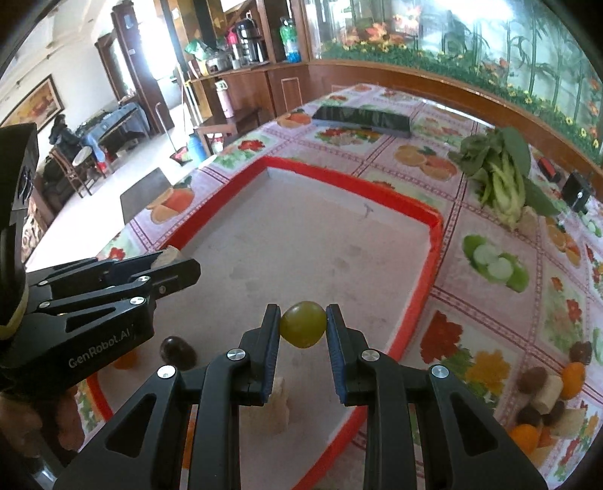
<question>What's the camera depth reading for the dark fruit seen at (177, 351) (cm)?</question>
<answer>About 13.4 cm</answer>
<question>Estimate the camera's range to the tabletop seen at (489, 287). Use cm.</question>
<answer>About 14.8 cm</answer>
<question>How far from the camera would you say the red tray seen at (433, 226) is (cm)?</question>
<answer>About 16.9 cm</answer>
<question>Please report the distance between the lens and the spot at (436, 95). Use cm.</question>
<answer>About 75.4 cm</answer>
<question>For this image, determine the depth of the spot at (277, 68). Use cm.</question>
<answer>About 101.1 cm</answer>
